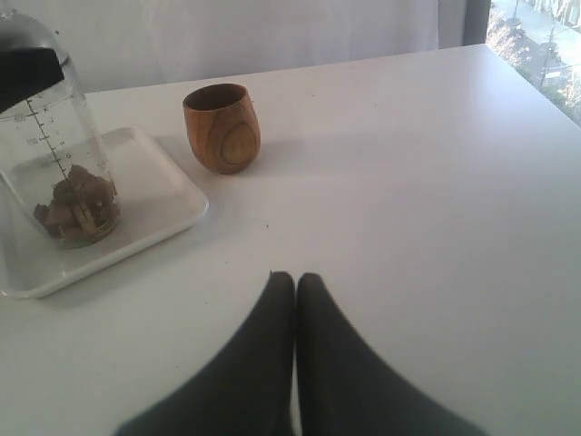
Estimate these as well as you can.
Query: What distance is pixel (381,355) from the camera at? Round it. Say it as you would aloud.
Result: eleven inches
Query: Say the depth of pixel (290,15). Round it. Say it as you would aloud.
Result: thirty inches
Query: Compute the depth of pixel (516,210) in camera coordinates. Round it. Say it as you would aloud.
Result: fifteen inches
